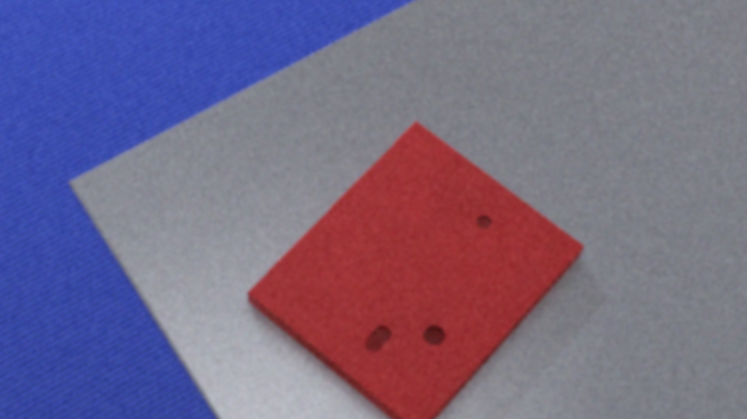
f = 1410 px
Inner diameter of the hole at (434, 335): 15mm
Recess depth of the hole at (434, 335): 9mm
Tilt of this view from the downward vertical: 27 degrees
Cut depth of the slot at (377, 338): 6mm
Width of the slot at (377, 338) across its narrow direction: 12mm
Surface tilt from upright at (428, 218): 90 degrees
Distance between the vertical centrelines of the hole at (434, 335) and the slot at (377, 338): 39mm
